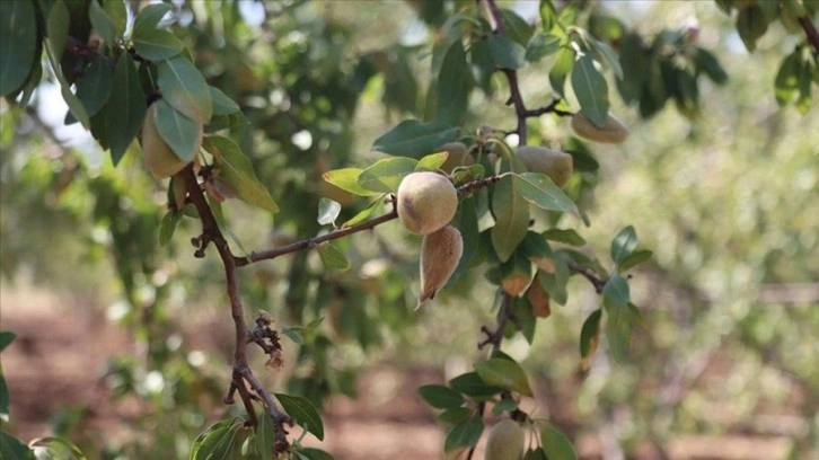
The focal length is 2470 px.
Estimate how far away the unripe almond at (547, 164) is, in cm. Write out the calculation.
Opposite edges: (518, 148), (572, 173)
Real span ≈ 3.3 cm
Span in pixels = √((572 - 518)² + (173 - 148)²) = 60 px
Depth = focal length × real span / span in pixels = 2470 × 3.3 / 60 = 135.8 cm
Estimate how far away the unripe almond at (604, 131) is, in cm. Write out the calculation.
Opposite edges: (570, 125), (628, 131)
Real span ≈ 3.2 cm
Span in pixels = √((628 - 570)² + (131 - 125)²) = 58 px
Depth = focal length × real span / span in pixels = 2470 × 3.2 / 58 = 136.3 cm
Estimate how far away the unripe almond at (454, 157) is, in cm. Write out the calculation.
Opposite edges: (441, 168), (472, 156)
Real span ≈ 1.8 cm
Span in pixels = √((472 - 441)² + (168 - 156)²) = 33 px
Depth = focal length × real span / span in pixels = 2470 × 1.8 / 33 = 134.7 cm
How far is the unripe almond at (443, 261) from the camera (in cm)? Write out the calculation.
Opposite edges: (452, 226), (417, 307)
Real span ≈ 4.4 cm
Span in pixels = √((452 - 417)² + (307 - 226)²) = 88 px
Depth = focal length × real span / span in pixels = 2470 × 4.4 / 88 = 123.5 cm
